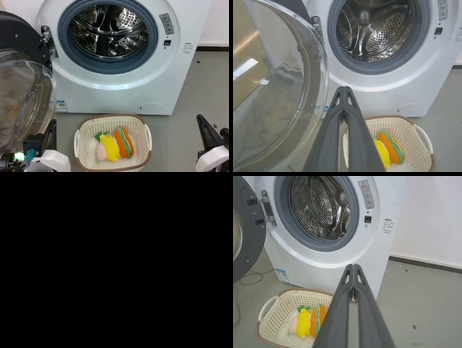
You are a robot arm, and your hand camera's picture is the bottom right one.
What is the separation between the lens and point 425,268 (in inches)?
37.09

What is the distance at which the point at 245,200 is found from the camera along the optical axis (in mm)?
400

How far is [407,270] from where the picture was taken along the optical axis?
3.020ft

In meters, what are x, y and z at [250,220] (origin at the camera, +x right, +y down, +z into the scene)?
(-0.362, -0.153, 0.431)

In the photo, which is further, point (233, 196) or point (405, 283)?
point (405, 283)

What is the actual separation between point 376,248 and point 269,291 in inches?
28.28

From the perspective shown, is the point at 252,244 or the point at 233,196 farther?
the point at 252,244

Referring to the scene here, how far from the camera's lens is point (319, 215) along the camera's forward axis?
816 millimetres

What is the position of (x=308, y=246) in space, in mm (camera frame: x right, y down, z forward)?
(-178, -70, 544)

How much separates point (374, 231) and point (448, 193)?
633 millimetres

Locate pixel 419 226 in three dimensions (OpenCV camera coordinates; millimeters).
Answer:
(506, -251, 794)

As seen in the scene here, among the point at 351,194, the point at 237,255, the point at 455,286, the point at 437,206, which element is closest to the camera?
the point at 351,194

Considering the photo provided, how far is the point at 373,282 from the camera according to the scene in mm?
524

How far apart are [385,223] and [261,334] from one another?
1.883 ft

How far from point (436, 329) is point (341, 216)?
2.809ft

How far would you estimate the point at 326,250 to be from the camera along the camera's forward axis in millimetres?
523

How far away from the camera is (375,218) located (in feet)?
1.239

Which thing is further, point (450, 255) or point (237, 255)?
point (450, 255)

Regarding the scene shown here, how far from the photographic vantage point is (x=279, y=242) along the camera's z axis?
0.563m

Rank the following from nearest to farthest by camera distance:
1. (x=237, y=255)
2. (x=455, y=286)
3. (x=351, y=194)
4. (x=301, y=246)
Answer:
(x=351, y=194), (x=237, y=255), (x=301, y=246), (x=455, y=286)

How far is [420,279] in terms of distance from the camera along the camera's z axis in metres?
0.848

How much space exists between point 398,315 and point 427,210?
67.9 cm

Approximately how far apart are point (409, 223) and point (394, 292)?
0.495m
